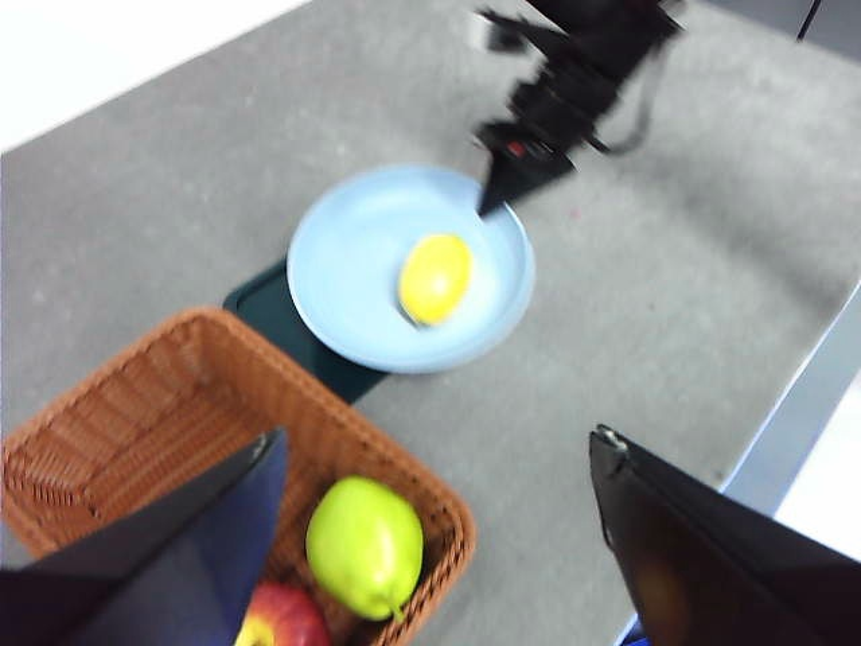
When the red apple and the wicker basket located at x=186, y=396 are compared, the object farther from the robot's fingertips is the wicker basket.
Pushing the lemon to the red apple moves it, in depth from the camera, closer
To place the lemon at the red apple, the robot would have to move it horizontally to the left in the image.
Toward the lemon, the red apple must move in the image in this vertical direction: up.
